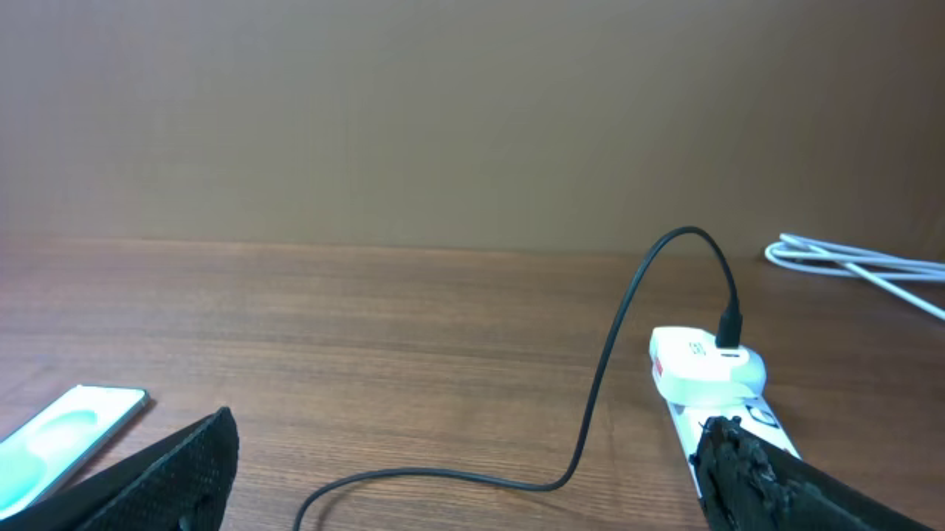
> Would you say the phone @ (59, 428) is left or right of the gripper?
left
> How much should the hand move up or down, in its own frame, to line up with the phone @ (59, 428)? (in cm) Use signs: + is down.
18.3
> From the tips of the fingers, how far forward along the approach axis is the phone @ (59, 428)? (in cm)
19.3
